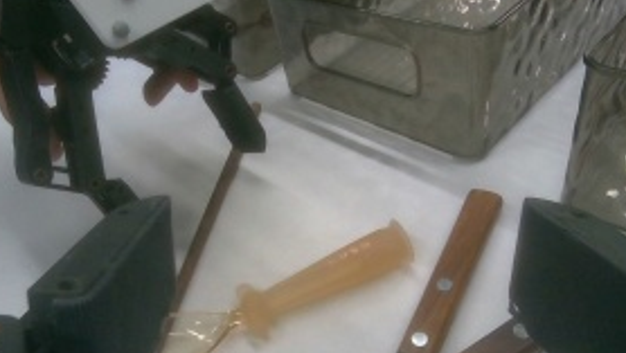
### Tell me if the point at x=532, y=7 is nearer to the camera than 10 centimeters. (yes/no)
No

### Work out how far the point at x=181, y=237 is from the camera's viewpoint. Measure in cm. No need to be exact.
Approximately 26 centimeters.

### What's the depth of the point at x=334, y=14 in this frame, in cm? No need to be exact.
Depth: 27 centimeters.

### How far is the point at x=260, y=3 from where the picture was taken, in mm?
The camera is 349 millimeters from the point at x=260, y=3.

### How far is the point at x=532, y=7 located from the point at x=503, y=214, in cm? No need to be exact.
I'd say 10 centimeters.

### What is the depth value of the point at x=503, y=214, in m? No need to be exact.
I'd say 0.24 meters.

